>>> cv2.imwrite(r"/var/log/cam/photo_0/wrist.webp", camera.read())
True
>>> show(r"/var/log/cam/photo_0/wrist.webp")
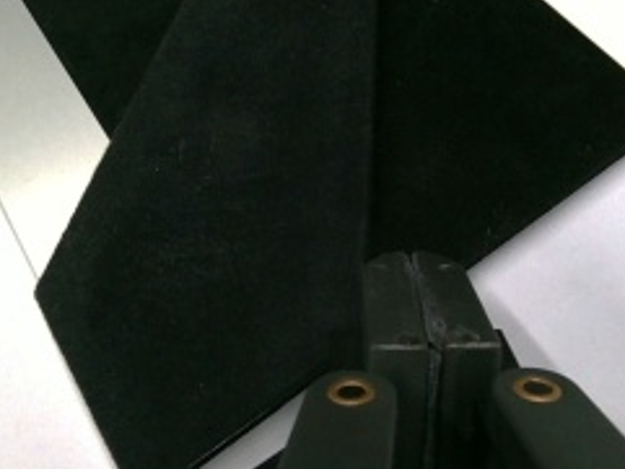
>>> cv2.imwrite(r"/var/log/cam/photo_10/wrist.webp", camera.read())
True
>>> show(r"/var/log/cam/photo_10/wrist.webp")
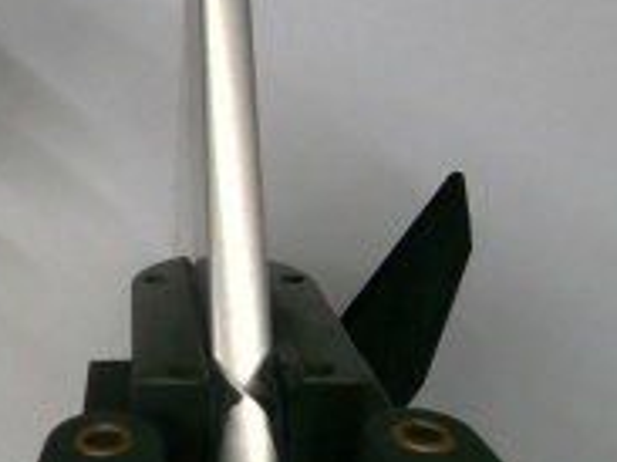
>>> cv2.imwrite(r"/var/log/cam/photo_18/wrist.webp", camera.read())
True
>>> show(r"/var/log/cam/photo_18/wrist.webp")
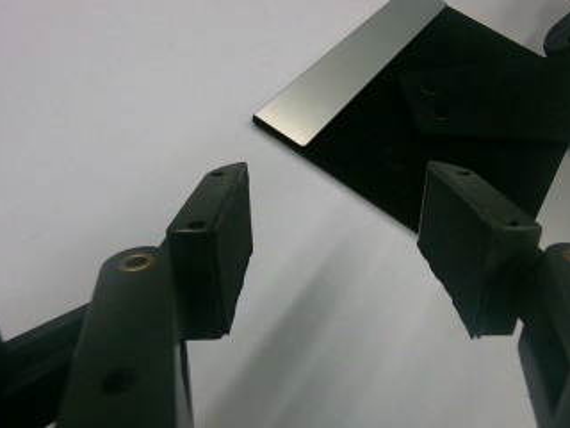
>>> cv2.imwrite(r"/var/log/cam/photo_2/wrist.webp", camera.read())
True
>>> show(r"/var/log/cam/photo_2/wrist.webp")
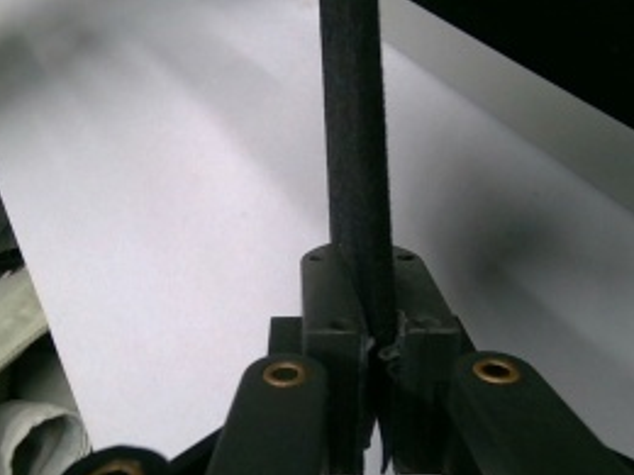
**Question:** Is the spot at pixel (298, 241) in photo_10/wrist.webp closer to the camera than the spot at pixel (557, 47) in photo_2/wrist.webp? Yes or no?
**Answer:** no

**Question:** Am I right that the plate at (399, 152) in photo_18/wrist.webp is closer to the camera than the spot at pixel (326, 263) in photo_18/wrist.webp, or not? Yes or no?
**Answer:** no

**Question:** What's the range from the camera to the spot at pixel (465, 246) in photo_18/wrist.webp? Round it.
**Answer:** 9 centimeters

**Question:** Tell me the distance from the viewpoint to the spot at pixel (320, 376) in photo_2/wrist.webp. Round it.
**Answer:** 7 centimeters

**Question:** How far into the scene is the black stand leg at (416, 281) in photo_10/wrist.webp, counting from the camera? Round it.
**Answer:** 27 centimeters

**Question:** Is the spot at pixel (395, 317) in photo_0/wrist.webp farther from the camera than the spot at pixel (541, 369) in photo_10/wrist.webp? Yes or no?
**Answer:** no

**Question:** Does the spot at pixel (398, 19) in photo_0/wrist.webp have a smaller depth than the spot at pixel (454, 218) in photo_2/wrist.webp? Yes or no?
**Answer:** yes

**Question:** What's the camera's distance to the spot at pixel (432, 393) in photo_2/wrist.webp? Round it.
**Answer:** 8 centimeters

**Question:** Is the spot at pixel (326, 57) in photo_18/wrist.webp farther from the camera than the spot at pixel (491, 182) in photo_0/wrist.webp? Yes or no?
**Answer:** yes

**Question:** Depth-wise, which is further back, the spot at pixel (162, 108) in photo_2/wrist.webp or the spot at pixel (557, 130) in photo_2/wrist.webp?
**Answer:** the spot at pixel (162, 108) in photo_2/wrist.webp

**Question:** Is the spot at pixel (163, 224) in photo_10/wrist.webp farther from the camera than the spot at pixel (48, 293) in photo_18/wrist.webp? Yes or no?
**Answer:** yes

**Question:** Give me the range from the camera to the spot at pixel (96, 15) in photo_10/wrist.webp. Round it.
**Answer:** 31 centimeters

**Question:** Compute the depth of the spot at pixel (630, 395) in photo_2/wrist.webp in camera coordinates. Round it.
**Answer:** 12 centimeters

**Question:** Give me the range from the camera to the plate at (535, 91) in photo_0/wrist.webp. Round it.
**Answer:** 13 centimeters

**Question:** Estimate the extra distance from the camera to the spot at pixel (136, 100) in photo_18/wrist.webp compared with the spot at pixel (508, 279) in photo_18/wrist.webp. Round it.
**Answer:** 11 centimeters

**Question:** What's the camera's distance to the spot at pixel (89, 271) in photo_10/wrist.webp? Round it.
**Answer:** 27 centimeters

